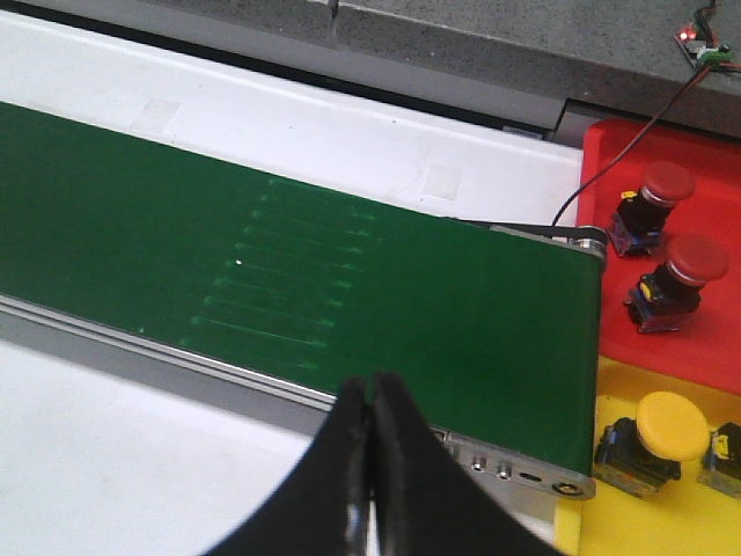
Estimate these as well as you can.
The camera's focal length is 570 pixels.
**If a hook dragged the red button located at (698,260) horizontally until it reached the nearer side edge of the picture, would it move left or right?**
right

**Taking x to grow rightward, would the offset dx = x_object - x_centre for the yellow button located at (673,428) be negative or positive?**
positive

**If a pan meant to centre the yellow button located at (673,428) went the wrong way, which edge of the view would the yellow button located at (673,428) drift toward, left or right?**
right

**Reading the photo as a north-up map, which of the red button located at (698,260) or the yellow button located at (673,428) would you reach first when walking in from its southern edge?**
the yellow button

